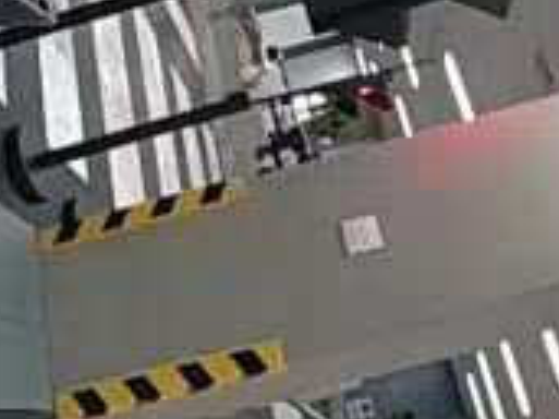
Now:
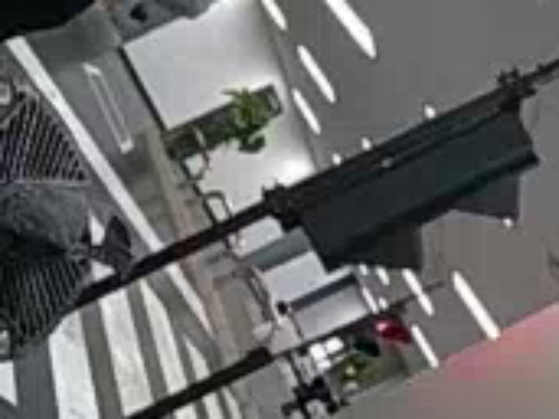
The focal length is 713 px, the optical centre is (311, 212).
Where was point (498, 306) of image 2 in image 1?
[479, 92]
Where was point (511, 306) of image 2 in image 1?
[494, 93]
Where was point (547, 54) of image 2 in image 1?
out of view
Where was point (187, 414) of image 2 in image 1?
[165, 141]
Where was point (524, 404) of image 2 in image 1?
[468, 188]
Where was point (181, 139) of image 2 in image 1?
out of view
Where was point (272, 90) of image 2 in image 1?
out of view
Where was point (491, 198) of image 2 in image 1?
out of view
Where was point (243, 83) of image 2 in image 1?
out of view
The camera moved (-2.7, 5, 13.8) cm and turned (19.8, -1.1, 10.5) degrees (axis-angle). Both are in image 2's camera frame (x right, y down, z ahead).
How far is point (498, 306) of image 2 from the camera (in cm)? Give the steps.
In image 1: (479, 92)
Lens distortion: small
With the camera's turn undone = (479, 92) rotated by (-19.8, 1.1, -10.5) degrees = (491, 309)
Disparity in x = 491 - 498 = -7 px, too small to triangulate
Depth ≈ 635.3 cm
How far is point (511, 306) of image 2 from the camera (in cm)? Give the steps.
In image 1: (494, 93)
Lens distortion: small
With the camera's turn undone = (494, 93) rotated by (-19.8, 1.1, -10.5) degrees = (506, 308)
Disparity in x = 506 - 511 = -5 px, too small to triangulate
Depth ≈ 597.6 cm
